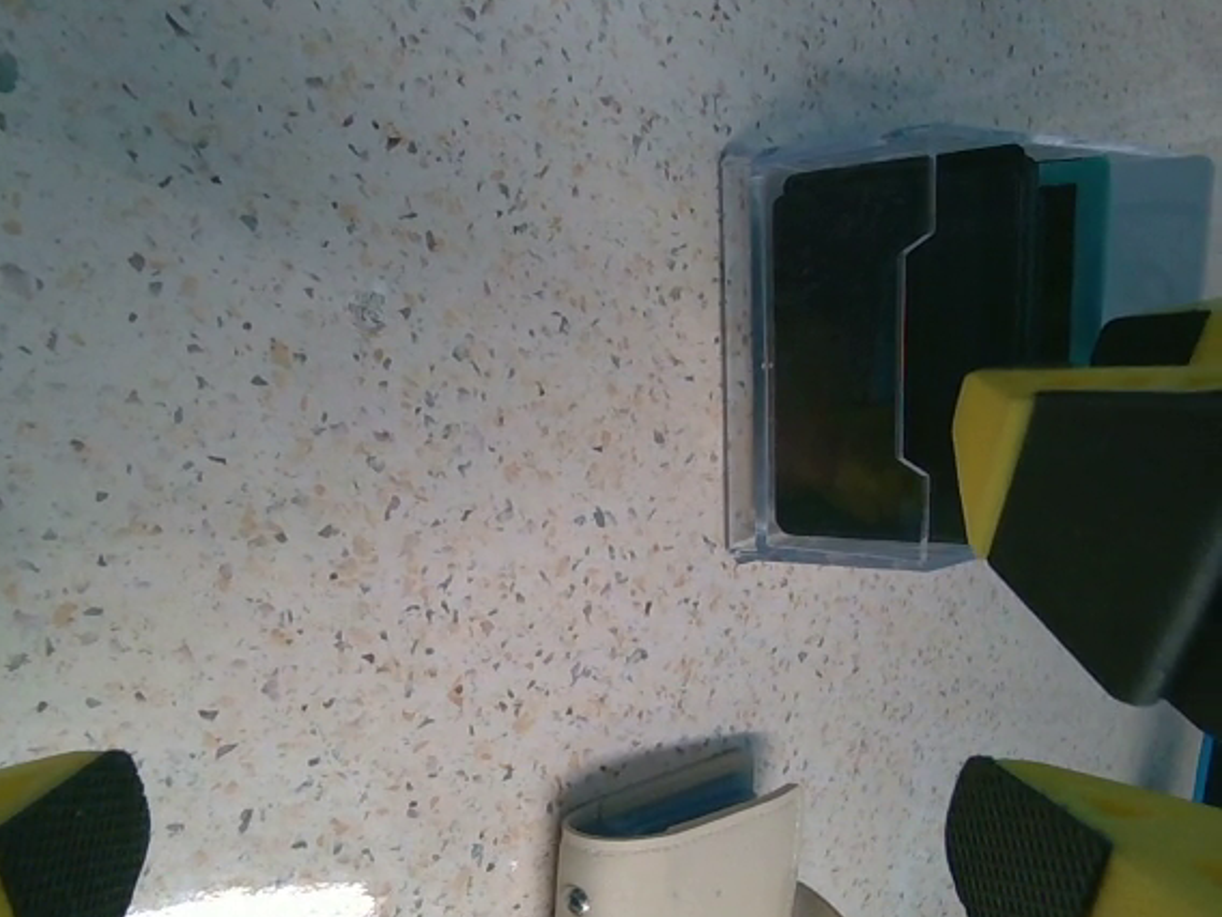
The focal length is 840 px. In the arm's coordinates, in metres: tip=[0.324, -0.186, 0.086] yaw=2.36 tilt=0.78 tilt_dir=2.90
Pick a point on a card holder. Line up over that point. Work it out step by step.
Card holder: pixel (678, 913)
Going straight down, the gripper lands at: (277, 649)
Gap right in the picture ≈ 0.089 m
Gap up in the picture ≈ -0.077 m
Picture right, in the arm's axes = (cos(yaw), sin(yaw)) = (cos(2.36), sin(2.36)) = (-0.710, 0.704)
Picture up, in the arm's axes = (-sin(yaw), cos(yaw)) = (-0.704, -0.710)
Move = gap right · picture right + gap up · picture up = 0.089 · (-0.710, 0.704) + (-0.077) · (-0.704, -0.710) = (-0.009, 0.117) m
Target = tip + move = (0.324, -0.186) + (-0.009, 0.117) = (0.315, -0.069) m
Length of the move = √((-0.009)² + 0.117²) = 0.117 m
Lined up before the move (within 0.02 m)? 0.117 ≥ 0.02, so no
